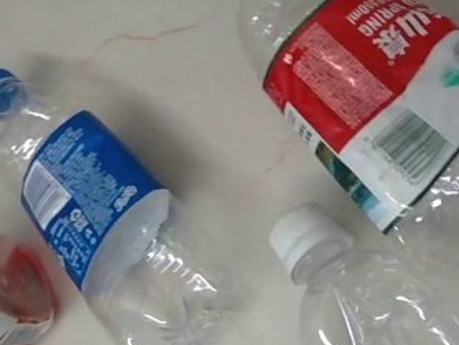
Input: Which side of the white cap at pixel <307, 239> do I put my fingers on to slide it closer to the gripper, right or left, in the camera view? Answer in JSON.
Output: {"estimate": "right"}
Input: Suppose the red label at pixel <364, 76> stays put and the gripper edges right from the camera's view. Does the gap between them shrink? Answer in JSON.
Output: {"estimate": "yes"}
Input: If a grasp were aimed at the exact centre of this view, on which side of the white cap at pixel <307, 239> would the gripper close, left or right? Answer in JSON.
Output: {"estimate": "left"}
